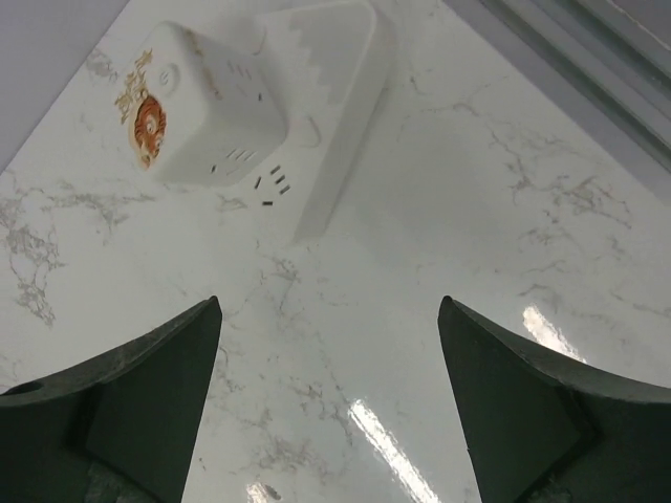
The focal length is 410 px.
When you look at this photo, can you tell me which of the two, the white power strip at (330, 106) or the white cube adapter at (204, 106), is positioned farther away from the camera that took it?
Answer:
white power strip
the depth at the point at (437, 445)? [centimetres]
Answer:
23.1
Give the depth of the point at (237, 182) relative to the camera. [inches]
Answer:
9.4
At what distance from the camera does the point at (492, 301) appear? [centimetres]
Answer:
22.3
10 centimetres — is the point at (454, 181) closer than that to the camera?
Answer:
Nope.
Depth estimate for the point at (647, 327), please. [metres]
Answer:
0.200
